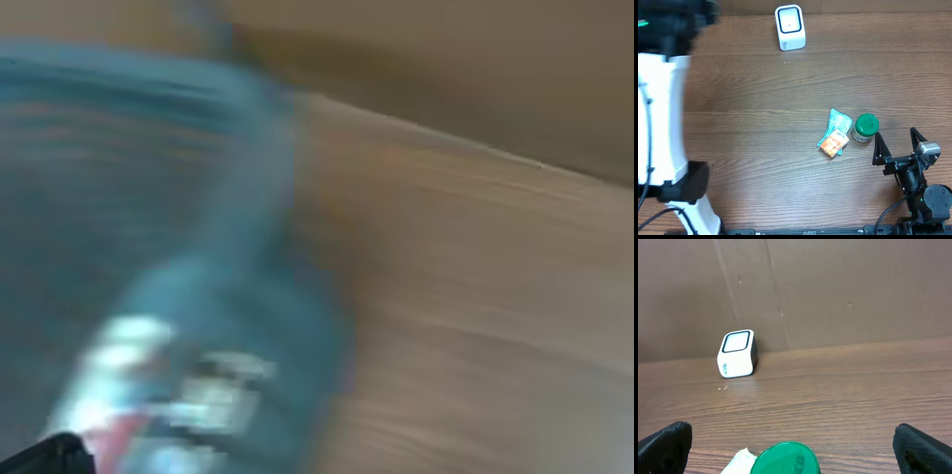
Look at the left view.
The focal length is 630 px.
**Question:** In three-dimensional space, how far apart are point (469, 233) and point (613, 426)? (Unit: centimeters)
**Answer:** 21.0

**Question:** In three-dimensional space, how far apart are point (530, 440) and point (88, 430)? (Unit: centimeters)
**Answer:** 36.0

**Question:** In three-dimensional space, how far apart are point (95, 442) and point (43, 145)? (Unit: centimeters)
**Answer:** 23.9

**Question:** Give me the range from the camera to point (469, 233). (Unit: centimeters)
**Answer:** 56.8

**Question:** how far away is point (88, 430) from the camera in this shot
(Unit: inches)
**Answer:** 21.6

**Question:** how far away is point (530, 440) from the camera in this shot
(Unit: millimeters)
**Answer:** 464

